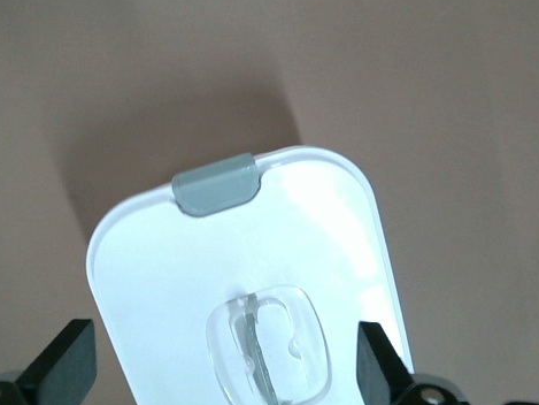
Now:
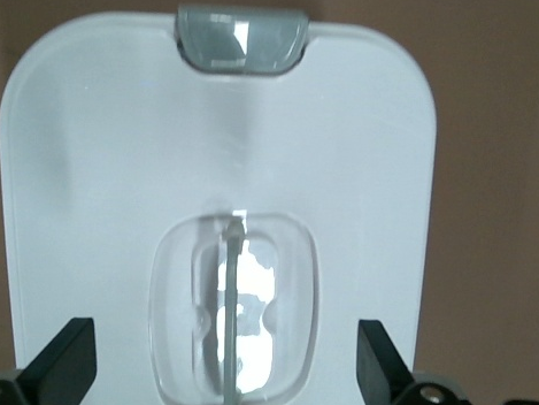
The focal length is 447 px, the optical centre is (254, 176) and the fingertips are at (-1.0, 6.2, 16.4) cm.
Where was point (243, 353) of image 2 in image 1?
[282, 376]
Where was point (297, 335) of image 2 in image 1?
[317, 355]
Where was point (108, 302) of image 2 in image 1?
[185, 366]
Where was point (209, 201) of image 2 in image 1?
[229, 290]
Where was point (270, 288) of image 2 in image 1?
[288, 330]
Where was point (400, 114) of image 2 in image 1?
[343, 196]
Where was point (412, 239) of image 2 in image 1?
[377, 271]
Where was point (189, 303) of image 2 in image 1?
[237, 354]
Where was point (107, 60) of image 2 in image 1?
[140, 229]
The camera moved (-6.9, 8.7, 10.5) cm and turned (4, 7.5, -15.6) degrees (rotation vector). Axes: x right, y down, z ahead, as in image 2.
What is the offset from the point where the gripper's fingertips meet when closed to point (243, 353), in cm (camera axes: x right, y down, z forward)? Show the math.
Match in image 1: (282, 376)
Lens distortion: small
Corrected for the turn = (282, 376) rotated by (-4, -7.5, 15.6) degrees = (162, 408)
Disparity in x = 162 - 243 = -81 px
Pixels from centre = 162 - 254 = -92 px
Depth = (focal length * move right - pixels from centre * move ahead) / disparity = (447 * (-6.9) - (-92) * 10.5) / (-81) = (-3084.3 - (-966)) / (-81) = -2118.3 / (-81) = 26.2 cm
Right of the camera = (x - centre x) * depth / focal length = (243 - 254) * 26.2 / 447 = -0.6 cm
Down from the camera = (y - centre y) * depth / focal length = (353 - 176) * 26.2 / 447 = 10.4 cm
Offset = (right, down, depth) - fingertips = (-0.6, 10.4, 26.2) - (-1.0, 6.2, 16.4) = (0.4, 4.2, 9.8) cm
Between the fingers? no
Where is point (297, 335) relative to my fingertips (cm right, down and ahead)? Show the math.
Match in image 1: (317, 355)
Lens distortion: small
Corrected for the turn = (317, 355) rotated by (-4, -7.5, 15.6) degrees = (204, 394)
Disparity in x = 204 - 297 = -93 px
Pixels from centre = 204 - 254 = -50 px
Depth = (focal length * move right - pixels from centre * move ahead) / disparity = (447 * (-6.9) - (-50) * 10.5) / (-93) = (-3084.3 - (-525)) / (-93) = -2559.3 / (-93) = 27.5 cm
Right of the camera = (x - centre x) * depth / focal length = (297 - 254) * 27.5 / 447 = 2.6 cm
Down from the camera = (y - centre y) * depth / focal length = (335 - 176) * 27.5 / 447 = 9.8 cm
Offset = (right, down, depth) - fingertips = (2.6, 9.8, 27.5) - (-1.0, 6.2, 16.4) = (3.6, 3.6, 11.1) cm
Between the fingers? no
